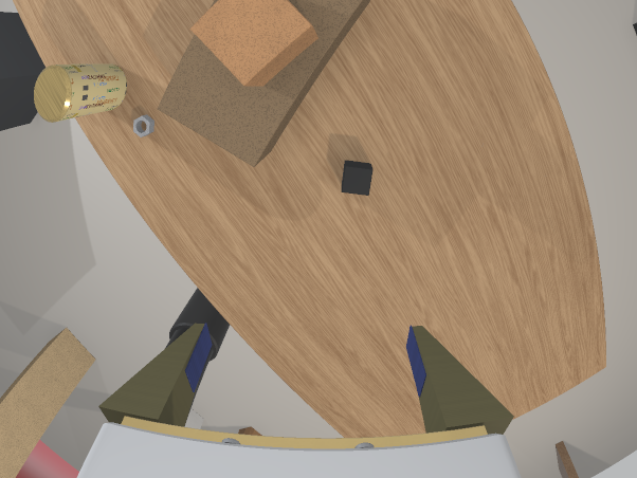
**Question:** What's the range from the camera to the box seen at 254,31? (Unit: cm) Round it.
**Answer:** Maybe 22 cm.

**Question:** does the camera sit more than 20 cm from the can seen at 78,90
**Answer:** Yes

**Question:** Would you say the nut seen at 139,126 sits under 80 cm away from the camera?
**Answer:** Yes

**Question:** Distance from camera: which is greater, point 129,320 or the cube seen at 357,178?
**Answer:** Point 129,320 is further away.

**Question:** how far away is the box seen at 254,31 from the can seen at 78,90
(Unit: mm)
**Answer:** Close to 227 mm.

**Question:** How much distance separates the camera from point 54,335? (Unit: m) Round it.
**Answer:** The depth is 1.71 m.

